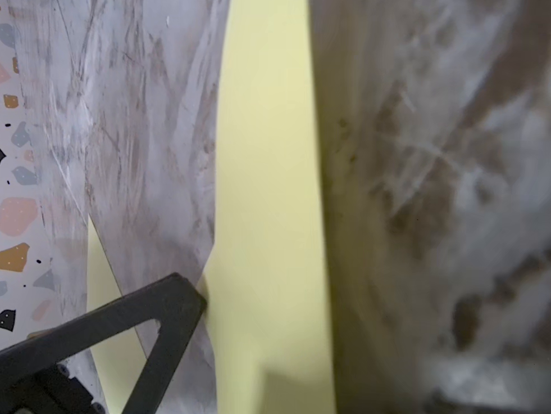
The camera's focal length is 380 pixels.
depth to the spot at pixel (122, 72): 20 centimetres
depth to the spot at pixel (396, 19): 7 centimetres
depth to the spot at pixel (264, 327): 11 centimetres
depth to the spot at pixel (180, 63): 14 centimetres
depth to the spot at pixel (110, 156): 23 centimetres
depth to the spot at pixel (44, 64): 39 centimetres
